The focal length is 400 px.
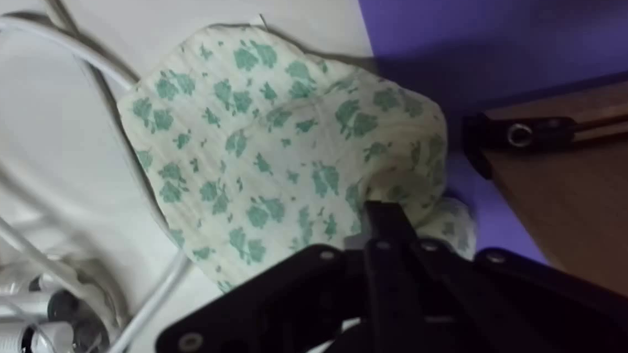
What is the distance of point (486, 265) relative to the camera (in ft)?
0.39

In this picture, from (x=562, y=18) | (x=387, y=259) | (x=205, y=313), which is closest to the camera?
(x=205, y=313)

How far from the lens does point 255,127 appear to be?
246 millimetres

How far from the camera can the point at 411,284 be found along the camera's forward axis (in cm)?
10.0

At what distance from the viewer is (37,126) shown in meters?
0.28

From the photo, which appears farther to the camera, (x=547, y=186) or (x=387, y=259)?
(x=547, y=186)

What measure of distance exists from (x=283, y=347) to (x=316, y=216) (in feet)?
0.42

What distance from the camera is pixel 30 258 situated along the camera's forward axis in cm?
27.3

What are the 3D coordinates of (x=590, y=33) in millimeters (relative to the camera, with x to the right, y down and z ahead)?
(164, -85, 243)

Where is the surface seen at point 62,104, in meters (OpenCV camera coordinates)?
(-0.174, -0.050, 0.281)

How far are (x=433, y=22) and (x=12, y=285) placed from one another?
335mm

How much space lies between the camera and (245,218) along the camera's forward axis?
24.5 centimetres

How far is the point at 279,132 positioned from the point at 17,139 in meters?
0.20

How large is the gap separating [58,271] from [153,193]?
8.7cm

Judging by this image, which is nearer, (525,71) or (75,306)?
(525,71)

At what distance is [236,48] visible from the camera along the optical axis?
0.25m

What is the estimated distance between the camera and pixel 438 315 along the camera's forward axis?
10.5 centimetres

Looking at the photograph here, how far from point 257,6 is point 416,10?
9.9cm

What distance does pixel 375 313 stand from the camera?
0.09 m

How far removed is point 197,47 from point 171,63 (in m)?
0.02

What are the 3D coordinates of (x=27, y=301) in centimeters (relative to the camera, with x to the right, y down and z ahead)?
(-19.1, 8.4, 26.7)

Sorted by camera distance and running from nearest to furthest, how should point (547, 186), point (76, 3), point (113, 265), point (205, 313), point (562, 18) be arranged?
point (205, 313) < point (547, 186) < point (562, 18) < point (76, 3) < point (113, 265)

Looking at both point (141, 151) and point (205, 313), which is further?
point (141, 151)
